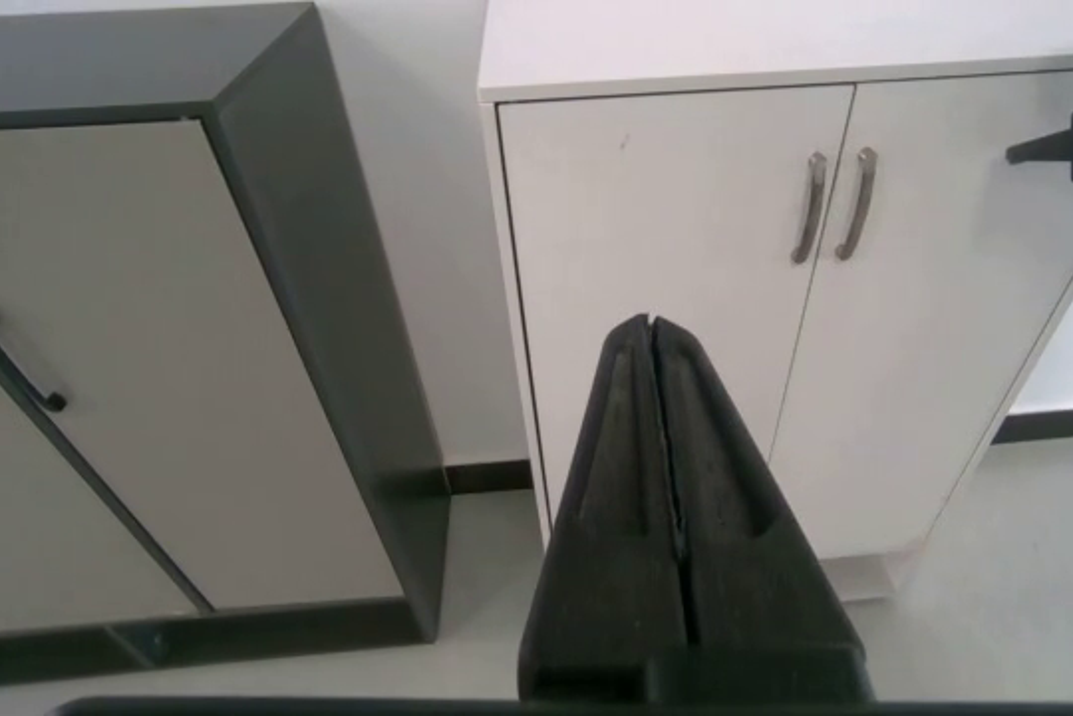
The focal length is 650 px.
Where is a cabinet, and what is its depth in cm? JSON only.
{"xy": [660, 219], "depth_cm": 53.4}
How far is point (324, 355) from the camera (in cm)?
63.1
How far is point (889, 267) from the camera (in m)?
0.588
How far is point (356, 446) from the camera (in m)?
0.704
